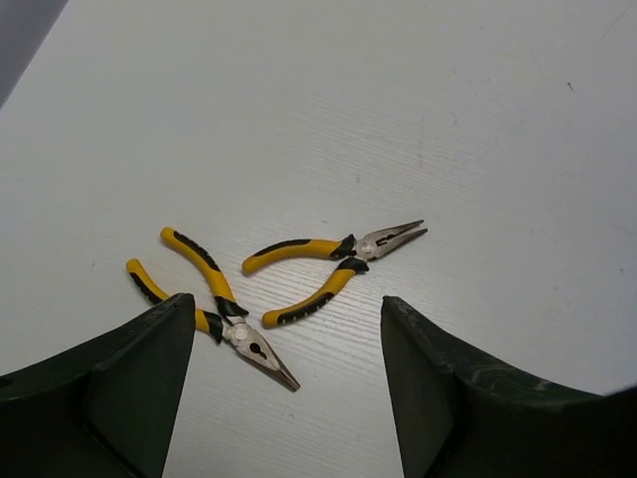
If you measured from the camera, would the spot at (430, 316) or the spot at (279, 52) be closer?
It looks like the spot at (430, 316) is nearer.
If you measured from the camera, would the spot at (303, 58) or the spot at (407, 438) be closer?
It looks like the spot at (407, 438) is nearer.
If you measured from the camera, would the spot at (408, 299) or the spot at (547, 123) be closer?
It looks like the spot at (408, 299) is nearer.
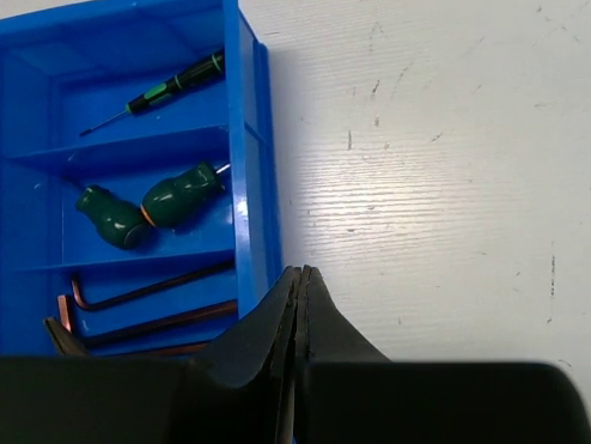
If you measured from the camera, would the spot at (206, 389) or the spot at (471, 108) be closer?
It looks like the spot at (206, 389) is nearer.
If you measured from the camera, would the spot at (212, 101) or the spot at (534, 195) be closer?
It looks like the spot at (534, 195) is nearer.
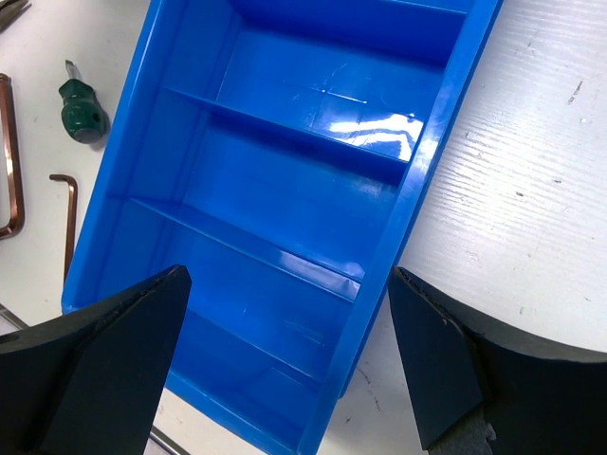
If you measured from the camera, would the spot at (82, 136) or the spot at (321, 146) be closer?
It looks like the spot at (321, 146) is nearer.
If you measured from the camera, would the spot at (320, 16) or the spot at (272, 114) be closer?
It looks like the spot at (320, 16) is nearer.
